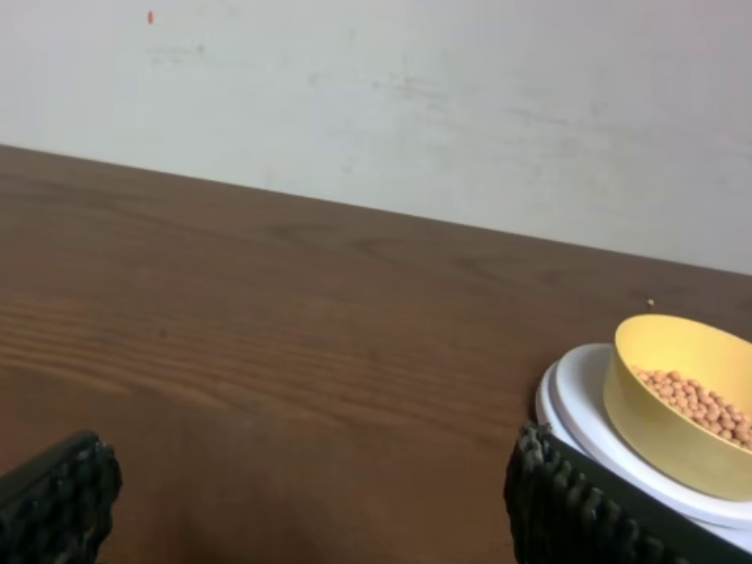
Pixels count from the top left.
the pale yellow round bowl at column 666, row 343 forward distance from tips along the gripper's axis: 217 millimeters
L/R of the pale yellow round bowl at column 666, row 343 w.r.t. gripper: right
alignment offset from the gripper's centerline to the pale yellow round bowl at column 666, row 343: 236 millimeters right and 114 millimeters down
